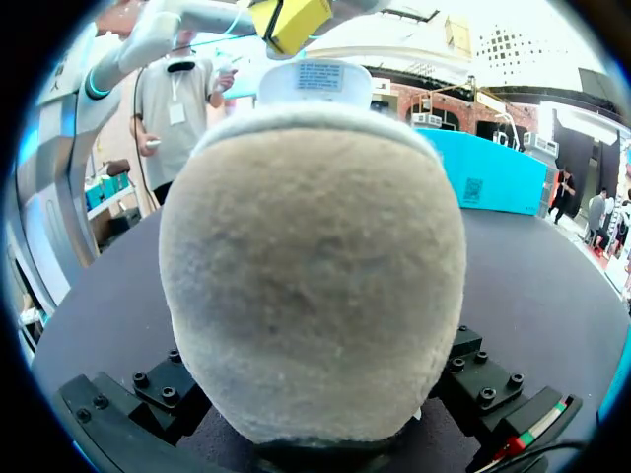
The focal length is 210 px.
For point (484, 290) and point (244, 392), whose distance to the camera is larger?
point (484, 290)
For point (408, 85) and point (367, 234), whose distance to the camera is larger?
point (408, 85)
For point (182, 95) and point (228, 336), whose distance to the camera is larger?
point (182, 95)
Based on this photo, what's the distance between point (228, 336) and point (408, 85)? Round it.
about 245 inches
